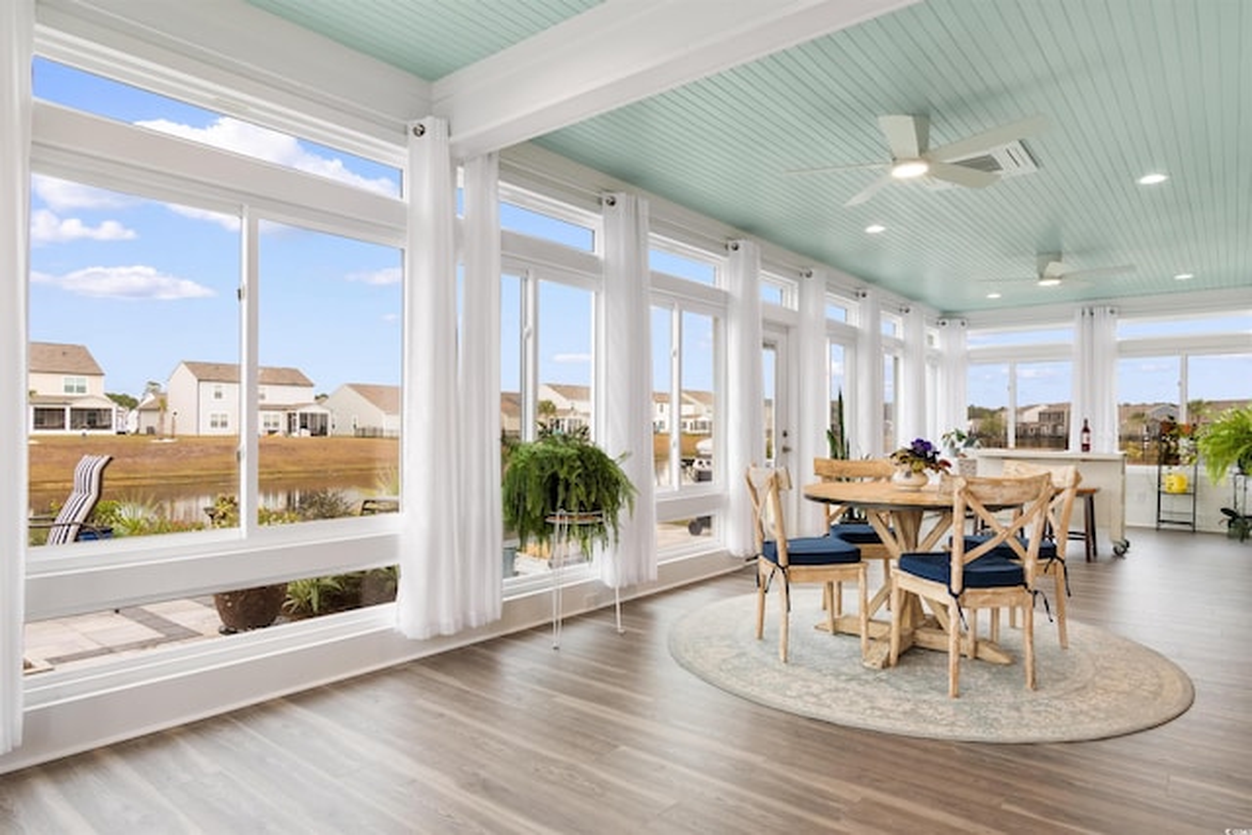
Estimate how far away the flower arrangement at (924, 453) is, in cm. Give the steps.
Opposite edges: (892, 460), (946, 459)
True size ≈ 31.6 cm
Apparent size = √((946 - 892)² + (460 - 459)²) = 54 px
Focal length ≈ 740 px
Distance from the camera = focal length · true size / apparent size = 740 · 31.6 / 54 = 433.0 cm
